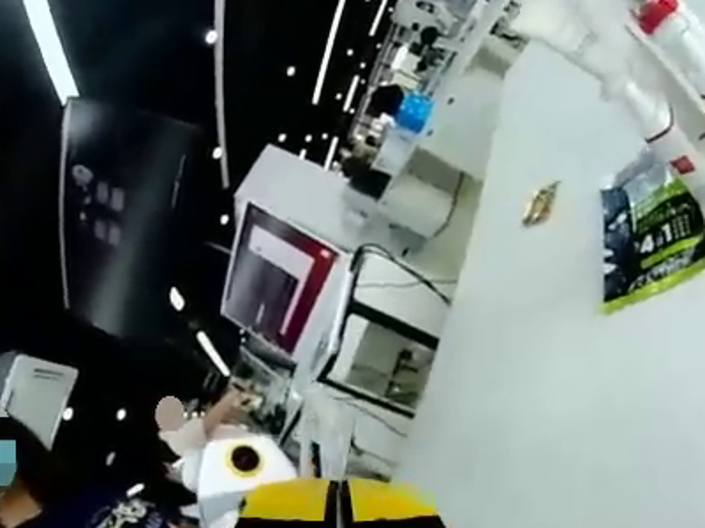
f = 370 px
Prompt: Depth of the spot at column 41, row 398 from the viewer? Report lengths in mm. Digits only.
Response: 1843

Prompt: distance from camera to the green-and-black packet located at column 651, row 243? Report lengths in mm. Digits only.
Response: 232

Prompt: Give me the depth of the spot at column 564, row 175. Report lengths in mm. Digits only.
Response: 435

